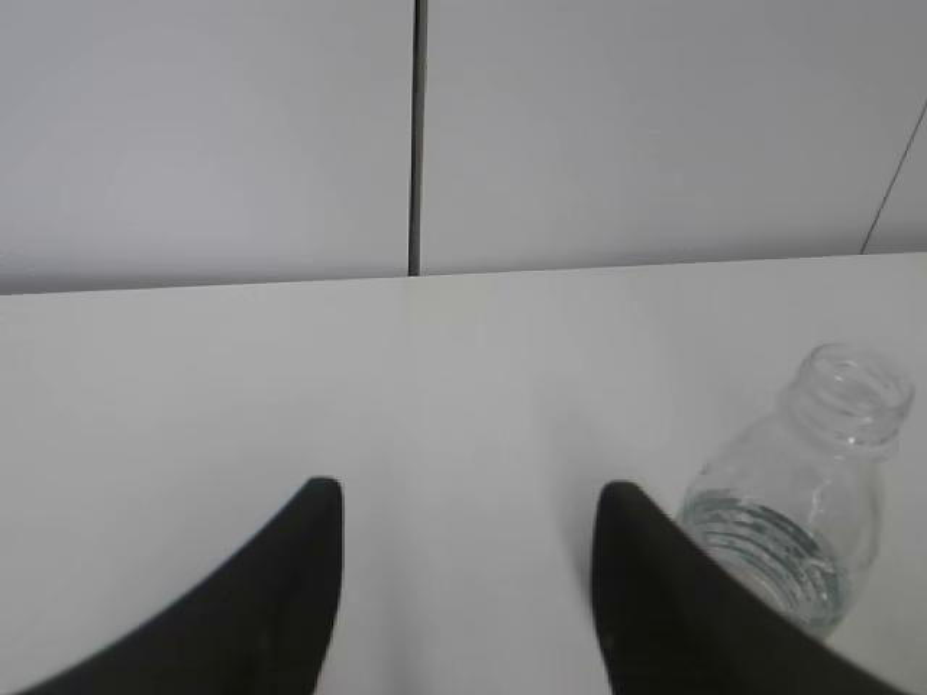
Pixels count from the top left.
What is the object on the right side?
It is an open bottle.
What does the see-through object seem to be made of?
It seems to be made of clear plastic.
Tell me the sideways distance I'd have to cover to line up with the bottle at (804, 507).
Right 0.098 m.
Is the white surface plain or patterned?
Plain
